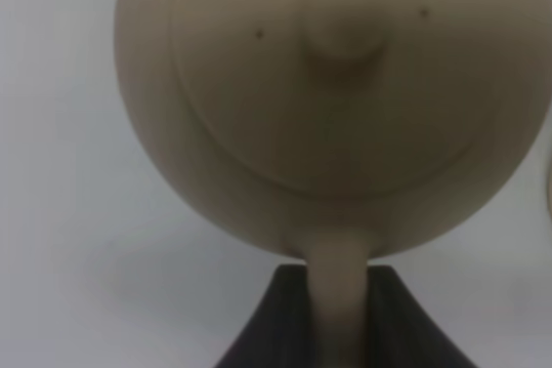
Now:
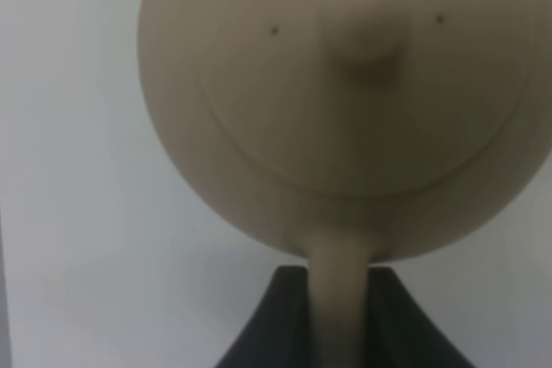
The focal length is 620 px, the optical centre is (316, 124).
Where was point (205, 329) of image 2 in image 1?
[91, 206]
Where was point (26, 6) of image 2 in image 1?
out of view
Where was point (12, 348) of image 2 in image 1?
out of view
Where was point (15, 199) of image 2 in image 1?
out of view
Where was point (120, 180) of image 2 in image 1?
[25, 68]
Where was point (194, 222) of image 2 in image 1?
[95, 112]
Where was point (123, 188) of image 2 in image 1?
[27, 75]
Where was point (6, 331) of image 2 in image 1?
out of view
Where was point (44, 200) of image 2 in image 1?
out of view
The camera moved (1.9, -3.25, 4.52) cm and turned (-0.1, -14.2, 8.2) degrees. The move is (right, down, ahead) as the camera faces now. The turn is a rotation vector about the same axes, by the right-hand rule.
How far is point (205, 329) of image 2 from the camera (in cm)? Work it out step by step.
In image 1: (91, 206)
Lens distortion: small
Without the rotation = (91, 206) rotated by (0.1, 14.2, -8.2) degrees = (266, 220)
Shift in y = 220 - 329 = -109 px
Pixels from centre = 220 - 124 = 96 px
Depth = (focal length * move down - pixels from centre * move ahead) / shift = (620 * (-3.25) - 96 * 4.52) / (-109) = (-2015 - 433.92) / (-109) = -2448.92 / (-109) = 22.5 cm
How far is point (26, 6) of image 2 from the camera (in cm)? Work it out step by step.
In image 1: out of view, so can't triangulate
Depth by eye ≈ 25.2 cm
